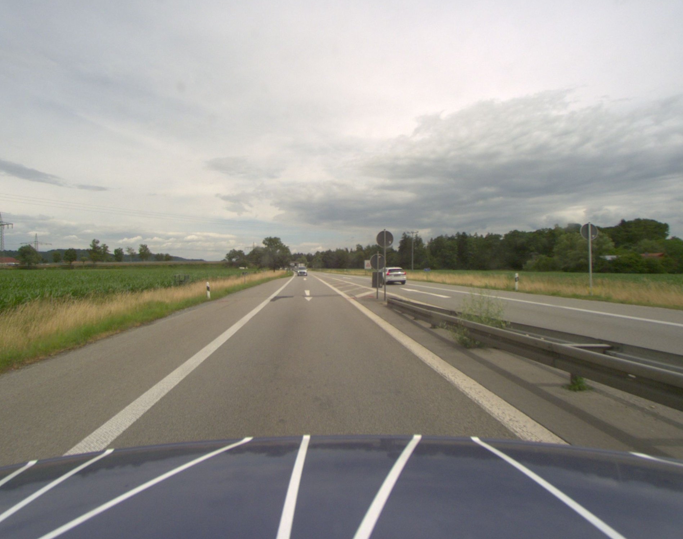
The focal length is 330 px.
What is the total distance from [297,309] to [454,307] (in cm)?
609

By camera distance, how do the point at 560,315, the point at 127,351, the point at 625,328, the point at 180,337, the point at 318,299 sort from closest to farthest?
the point at 127,351 → the point at 180,337 → the point at 625,328 → the point at 560,315 → the point at 318,299

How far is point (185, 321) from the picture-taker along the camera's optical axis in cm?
1037

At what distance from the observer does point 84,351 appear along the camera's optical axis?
659 cm

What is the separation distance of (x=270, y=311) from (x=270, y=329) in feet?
12.4

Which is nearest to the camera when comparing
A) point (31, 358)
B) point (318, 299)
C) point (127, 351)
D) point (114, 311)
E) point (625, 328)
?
point (31, 358)

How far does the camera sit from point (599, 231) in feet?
52.4

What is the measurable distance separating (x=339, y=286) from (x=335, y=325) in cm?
1802

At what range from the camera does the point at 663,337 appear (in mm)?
7962

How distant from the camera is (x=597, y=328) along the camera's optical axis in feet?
29.5

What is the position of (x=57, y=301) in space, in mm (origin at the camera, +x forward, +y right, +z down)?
(16750, -16006, 1792)

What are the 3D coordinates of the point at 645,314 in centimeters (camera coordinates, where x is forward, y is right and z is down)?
(1123, 927, 141)

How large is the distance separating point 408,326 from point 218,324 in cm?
570

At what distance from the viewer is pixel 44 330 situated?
1150 cm

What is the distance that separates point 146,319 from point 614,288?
37.1 m

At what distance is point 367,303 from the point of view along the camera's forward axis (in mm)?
14816

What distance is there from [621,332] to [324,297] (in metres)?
12.4

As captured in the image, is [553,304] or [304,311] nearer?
[304,311]

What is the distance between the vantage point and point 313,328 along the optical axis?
350 inches

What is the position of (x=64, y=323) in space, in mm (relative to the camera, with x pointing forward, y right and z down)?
(11111, -10313, 2027)

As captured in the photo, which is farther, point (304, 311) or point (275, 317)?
point (304, 311)

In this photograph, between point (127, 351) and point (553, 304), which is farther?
point (553, 304)

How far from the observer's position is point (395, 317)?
1086 centimetres
